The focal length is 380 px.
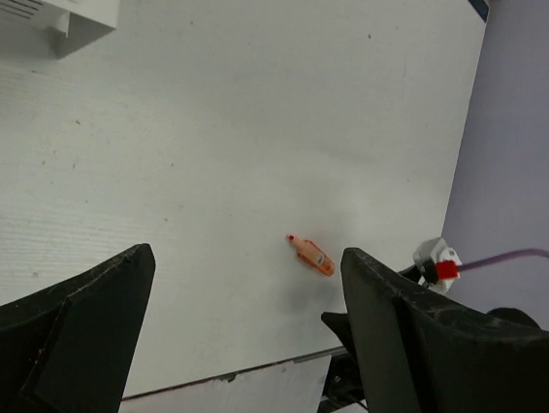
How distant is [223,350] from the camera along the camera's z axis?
465 mm

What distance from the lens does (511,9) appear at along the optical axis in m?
0.841

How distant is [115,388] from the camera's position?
11.2 cm

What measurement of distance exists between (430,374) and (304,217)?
45.2 cm

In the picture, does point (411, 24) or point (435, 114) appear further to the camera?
point (435, 114)

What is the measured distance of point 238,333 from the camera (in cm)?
47.8

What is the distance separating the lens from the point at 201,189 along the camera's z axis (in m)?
0.406

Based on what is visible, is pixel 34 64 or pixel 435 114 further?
pixel 435 114

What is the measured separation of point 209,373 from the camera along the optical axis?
45.5 cm

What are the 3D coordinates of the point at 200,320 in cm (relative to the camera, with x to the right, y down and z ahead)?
(-8.6, 13.1, 43.3)

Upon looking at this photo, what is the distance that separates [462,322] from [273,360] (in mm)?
496

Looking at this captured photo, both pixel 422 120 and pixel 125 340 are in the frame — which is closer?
pixel 125 340

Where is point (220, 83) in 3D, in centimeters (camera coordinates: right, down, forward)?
(-5.7, -13.0, 40.0)

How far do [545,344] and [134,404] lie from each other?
43.4cm

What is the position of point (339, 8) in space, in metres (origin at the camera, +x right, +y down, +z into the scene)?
(0.086, -0.259, 0.503)

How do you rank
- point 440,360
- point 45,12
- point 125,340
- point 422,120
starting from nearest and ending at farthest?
point 440,360 → point 125,340 → point 45,12 → point 422,120

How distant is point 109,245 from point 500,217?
79.0cm

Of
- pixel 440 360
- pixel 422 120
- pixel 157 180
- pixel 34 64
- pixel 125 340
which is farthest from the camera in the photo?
pixel 422 120

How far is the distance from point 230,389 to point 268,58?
408mm

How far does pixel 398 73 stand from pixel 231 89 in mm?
335

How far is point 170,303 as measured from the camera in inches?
15.85

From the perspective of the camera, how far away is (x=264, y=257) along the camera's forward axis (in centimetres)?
48.6

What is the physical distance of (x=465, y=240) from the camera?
86.4 centimetres
